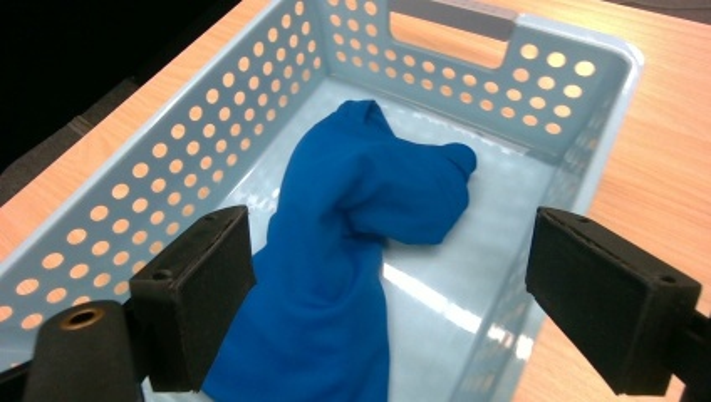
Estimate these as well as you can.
Operator: Camera-wise, the surface at <639, 330> or the crumpled blue cloth @ <352, 252>, which is closer?
Robot: the surface at <639, 330>
Operator: Camera-wise, the surface at <56, 324> or the surface at <560, 168>, which is closer?
Robot: the surface at <56, 324>
Operator: Camera-wise, the surface at <651, 44> or the surface at <129, 171>, which is closer?
Robot: the surface at <129, 171>
Operator: Camera-wise, the surface at <664, 304> or the surface at <173, 17>, which is closer?
Robot: the surface at <664, 304>
Operator: distance from the crumpled blue cloth @ <352, 252> to the surface at <664, 304>?
Robot: 16 cm
